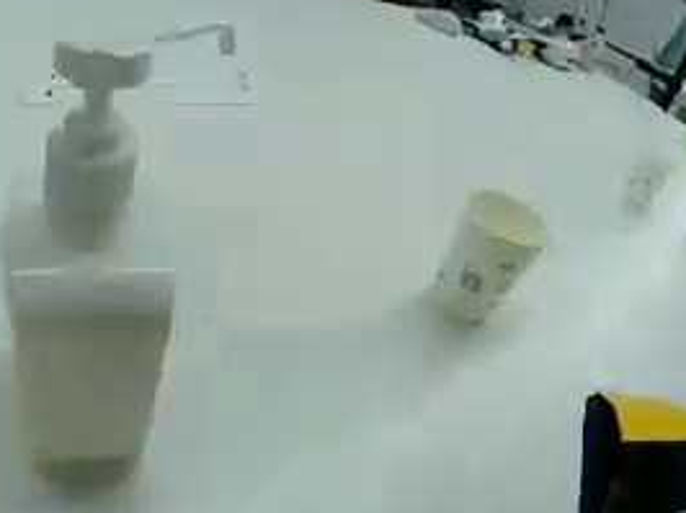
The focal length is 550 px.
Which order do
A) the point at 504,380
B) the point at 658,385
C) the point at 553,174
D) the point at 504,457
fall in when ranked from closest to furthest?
the point at 504,457 < the point at 504,380 < the point at 658,385 < the point at 553,174

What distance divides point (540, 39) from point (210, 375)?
4.706 ft

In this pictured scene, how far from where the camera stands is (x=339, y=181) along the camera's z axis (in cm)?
52.2

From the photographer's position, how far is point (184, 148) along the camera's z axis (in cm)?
47.6

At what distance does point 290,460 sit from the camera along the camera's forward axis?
278mm

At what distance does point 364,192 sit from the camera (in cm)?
52.1

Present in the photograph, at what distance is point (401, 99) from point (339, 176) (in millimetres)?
298

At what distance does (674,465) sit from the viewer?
82 mm

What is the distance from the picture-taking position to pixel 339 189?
51.2 centimetres

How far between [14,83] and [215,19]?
0.436 meters

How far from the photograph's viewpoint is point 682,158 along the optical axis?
1.169 metres

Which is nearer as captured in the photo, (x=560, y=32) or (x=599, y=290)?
(x=599, y=290)

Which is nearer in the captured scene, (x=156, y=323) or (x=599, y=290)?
(x=156, y=323)

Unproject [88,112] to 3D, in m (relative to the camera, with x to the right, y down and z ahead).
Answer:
(-0.075, -0.041, 0.145)

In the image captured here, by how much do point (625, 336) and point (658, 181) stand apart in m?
0.369

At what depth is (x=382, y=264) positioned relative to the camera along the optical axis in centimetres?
44.1

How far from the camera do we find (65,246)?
0.540ft

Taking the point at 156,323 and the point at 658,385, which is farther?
the point at 658,385

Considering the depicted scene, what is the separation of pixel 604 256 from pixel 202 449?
501mm

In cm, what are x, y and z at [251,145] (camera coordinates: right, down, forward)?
(-8.9, -10.8, 51.9)

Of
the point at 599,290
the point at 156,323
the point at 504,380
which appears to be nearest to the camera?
the point at 156,323

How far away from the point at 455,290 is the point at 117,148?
29.1 cm

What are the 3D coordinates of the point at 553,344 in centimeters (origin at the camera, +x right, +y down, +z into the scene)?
(17.6, 7.7, 43.0)
